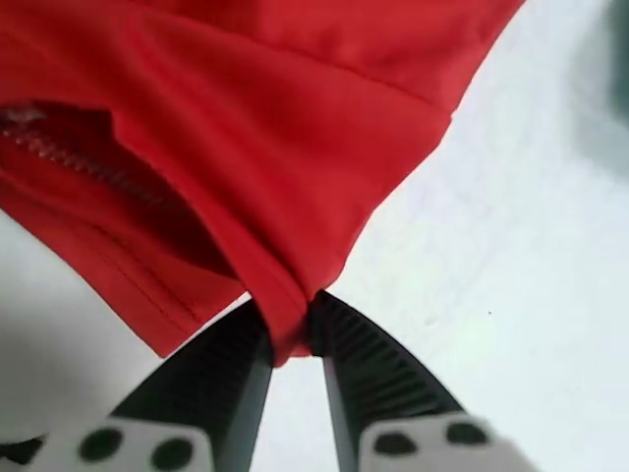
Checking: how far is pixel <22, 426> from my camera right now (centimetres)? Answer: 15.0 centimetres.
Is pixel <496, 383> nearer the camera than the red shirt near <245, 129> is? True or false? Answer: False.
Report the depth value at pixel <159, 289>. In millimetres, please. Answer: 139 millimetres.
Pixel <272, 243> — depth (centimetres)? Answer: 13.8 centimetres.
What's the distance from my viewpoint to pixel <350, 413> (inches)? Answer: 3.3 inches.
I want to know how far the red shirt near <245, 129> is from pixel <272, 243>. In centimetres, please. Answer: 3.6 centimetres.
